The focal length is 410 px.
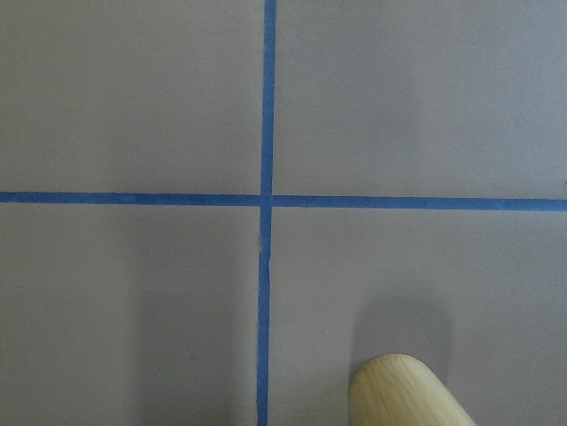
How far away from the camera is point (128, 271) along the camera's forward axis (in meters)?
0.361

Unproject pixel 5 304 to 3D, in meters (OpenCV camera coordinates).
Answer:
(-0.248, 0.083, 0.362)

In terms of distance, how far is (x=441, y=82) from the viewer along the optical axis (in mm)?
356

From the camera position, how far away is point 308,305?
14.12 inches

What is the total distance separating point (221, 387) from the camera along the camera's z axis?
36.0 centimetres

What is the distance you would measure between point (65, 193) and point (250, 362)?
220 millimetres

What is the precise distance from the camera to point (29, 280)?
0.362 meters

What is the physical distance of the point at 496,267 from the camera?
1.169 feet

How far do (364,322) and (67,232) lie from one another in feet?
0.895

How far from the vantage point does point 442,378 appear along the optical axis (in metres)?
0.357

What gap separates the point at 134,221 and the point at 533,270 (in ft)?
1.154

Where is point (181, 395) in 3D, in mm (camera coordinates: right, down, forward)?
(-91, 162, 361)

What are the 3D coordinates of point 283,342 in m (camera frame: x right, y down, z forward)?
(-0.001, 0.114, 0.359)

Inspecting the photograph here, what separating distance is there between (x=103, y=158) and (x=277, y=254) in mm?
175

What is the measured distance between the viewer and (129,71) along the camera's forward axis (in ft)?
1.179

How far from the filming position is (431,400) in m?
0.270

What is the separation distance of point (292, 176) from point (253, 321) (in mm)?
132

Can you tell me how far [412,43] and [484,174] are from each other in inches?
5.09
